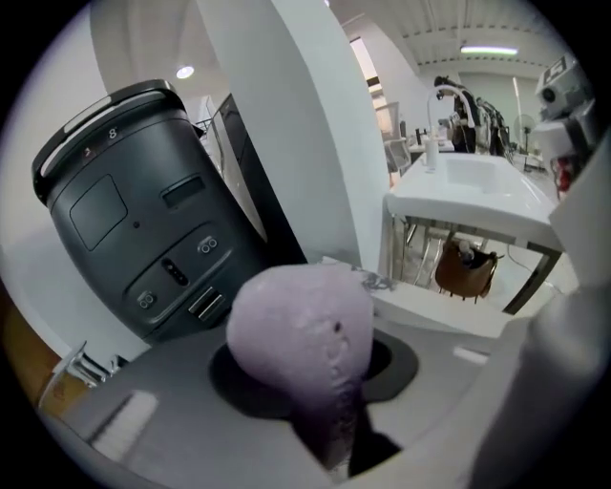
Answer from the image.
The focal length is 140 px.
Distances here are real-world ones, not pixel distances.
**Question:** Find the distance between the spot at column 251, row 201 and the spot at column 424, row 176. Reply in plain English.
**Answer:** It's about 743 mm.

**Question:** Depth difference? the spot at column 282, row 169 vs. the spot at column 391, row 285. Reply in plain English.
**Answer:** I'd say 155 mm.

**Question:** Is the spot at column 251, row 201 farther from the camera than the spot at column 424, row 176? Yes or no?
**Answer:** yes

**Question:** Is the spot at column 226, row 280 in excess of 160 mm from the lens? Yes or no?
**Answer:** yes

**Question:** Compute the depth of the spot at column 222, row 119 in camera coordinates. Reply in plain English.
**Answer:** Approximately 470 mm.

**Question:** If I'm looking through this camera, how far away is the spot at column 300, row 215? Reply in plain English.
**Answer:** About 364 mm from the camera.

